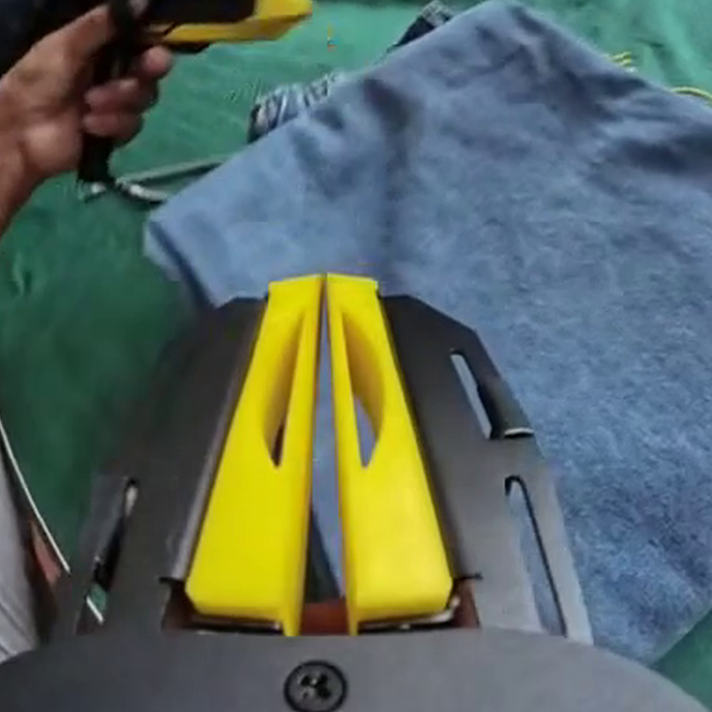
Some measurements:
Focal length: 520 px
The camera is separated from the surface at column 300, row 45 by 57 centimeters.
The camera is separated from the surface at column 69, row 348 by 48 centimeters.
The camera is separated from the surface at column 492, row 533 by 7 centimeters.
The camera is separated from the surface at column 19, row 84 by 24 centimeters.
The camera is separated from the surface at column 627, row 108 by 31 centimeters.
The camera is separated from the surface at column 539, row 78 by 33 centimeters.
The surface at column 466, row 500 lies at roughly 7 centimeters from the camera.
